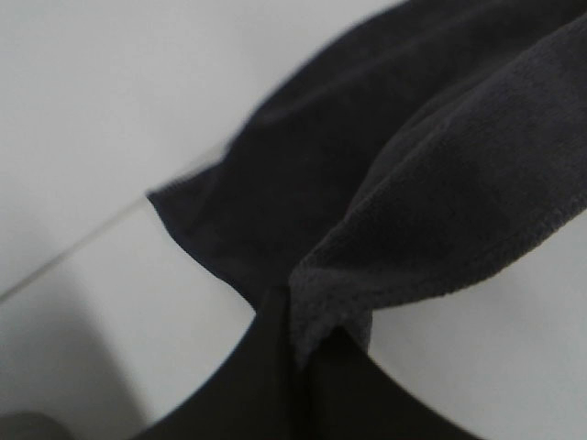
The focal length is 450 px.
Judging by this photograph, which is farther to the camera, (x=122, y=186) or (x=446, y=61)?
(x=122, y=186)

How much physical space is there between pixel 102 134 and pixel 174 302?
5.85 inches

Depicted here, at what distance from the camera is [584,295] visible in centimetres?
24.9

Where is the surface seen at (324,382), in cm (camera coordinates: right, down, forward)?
(0.5, 3.0, 7.4)

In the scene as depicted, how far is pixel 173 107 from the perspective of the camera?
1.142 ft

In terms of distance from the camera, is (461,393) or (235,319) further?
(235,319)

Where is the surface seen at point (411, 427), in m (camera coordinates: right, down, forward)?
(0.016, 0.030, 0.061)

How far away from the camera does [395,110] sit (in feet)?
0.989

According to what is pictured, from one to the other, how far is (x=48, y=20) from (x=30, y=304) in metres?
0.250

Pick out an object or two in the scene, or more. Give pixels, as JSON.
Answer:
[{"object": "towel", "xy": [431, 192]}]

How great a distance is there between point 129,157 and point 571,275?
30.1 centimetres

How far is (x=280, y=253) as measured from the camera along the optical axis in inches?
11.53

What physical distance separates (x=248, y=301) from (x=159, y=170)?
0.120 metres

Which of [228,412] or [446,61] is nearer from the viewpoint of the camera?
[228,412]

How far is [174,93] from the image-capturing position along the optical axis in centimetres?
35.2

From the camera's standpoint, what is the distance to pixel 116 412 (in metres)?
0.293

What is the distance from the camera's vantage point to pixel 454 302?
0.263 meters

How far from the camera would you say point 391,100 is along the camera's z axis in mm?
304
